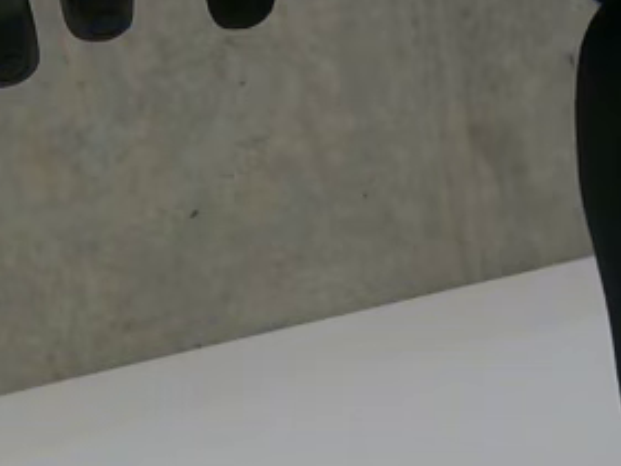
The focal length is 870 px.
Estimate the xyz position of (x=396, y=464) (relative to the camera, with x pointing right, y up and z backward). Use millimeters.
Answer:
(39, -104, -381)

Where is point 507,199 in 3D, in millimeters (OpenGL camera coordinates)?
(153, 24, -696)

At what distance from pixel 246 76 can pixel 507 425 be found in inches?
13.58

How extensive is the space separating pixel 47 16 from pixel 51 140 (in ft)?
0.271

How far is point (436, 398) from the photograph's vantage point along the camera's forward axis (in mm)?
453

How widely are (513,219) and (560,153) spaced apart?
63 millimetres

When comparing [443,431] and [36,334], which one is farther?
[36,334]

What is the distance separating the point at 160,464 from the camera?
0.439m

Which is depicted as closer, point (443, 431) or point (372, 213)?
point (443, 431)

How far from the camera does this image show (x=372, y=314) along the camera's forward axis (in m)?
0.657

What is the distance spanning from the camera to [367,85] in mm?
663

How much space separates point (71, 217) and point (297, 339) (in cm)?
18.5

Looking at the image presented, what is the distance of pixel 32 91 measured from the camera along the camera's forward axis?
2.010 ft

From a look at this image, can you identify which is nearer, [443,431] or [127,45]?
[443,431]

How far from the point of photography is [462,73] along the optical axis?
678mm

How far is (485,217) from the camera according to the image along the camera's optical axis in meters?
0.694

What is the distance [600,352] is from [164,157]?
33.2 centimetres

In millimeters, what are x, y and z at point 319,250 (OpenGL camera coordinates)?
(6, -15, -667)

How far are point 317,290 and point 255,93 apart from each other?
0.153 m

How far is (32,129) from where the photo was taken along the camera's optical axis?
24.20 inches

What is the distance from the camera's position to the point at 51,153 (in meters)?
0.619
